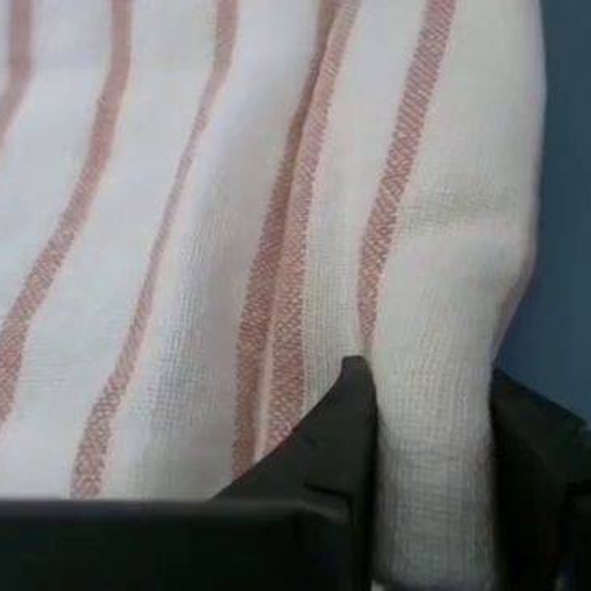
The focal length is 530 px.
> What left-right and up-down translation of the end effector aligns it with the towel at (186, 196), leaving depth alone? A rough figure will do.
5 cm left, 4 cm up
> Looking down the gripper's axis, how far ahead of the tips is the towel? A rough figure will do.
3 cm
